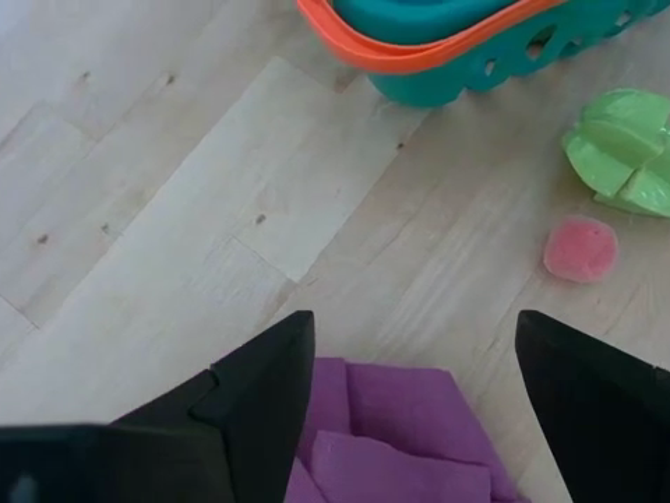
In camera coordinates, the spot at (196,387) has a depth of 2.8 inches.
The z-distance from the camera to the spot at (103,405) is 9.2 inches.
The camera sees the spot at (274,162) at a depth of 9.9 inches.
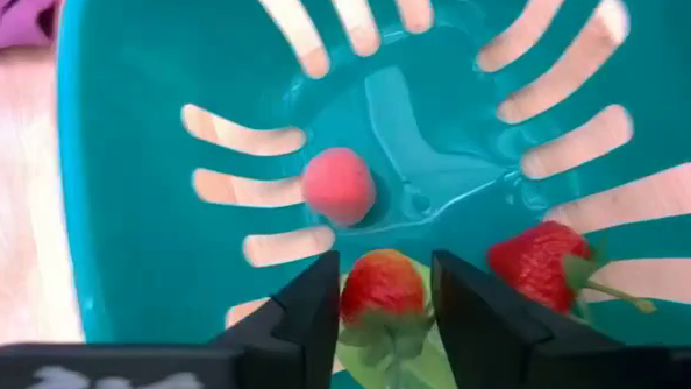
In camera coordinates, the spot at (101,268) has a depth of 3.6 inches.
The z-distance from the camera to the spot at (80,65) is 4.1 inches.
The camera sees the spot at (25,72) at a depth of 10.2 inches.
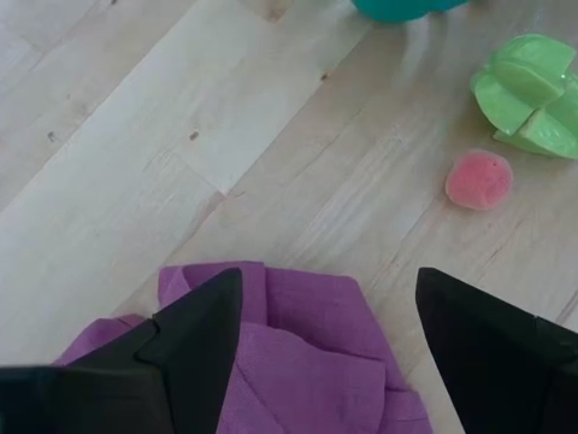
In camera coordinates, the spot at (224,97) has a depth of 9.1 inches.
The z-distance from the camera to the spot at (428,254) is 8.5 inches.
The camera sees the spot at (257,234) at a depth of 8.7 inches.
